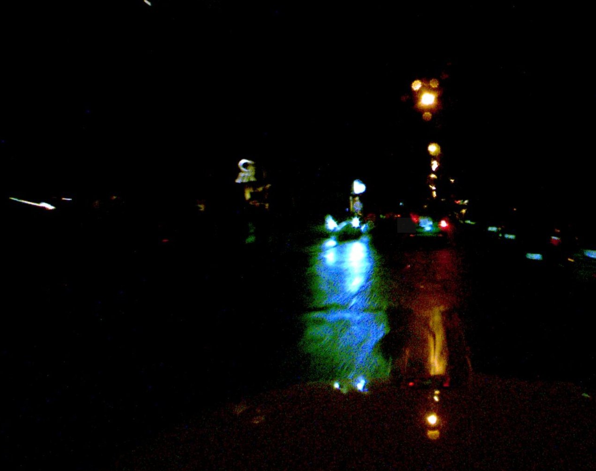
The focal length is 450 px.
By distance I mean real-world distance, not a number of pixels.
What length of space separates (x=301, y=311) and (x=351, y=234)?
1878cm

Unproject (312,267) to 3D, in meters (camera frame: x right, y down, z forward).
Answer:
(0.39, 0.83, 12.37)

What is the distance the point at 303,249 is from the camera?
18.0 meters

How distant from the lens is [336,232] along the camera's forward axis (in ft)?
85.2

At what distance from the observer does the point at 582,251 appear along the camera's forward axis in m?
6.35

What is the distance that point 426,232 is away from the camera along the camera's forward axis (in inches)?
722

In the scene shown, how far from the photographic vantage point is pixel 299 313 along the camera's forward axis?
753 cm

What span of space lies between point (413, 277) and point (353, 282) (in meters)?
1.57

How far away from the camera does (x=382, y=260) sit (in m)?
13.4

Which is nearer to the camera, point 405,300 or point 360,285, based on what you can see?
point 405,300

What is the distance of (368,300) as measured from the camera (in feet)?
26.1

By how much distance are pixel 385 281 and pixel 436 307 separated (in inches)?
92.1

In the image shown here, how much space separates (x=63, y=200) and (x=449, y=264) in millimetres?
14069

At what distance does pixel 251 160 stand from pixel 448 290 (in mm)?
12661

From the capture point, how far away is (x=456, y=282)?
911cm

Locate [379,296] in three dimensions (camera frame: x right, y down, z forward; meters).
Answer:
(1.45, 1.10, 8.25)

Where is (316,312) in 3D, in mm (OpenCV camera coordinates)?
(297, 1206, 7506)

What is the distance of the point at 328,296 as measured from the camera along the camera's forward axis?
27.7 ft

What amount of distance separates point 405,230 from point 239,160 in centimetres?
746
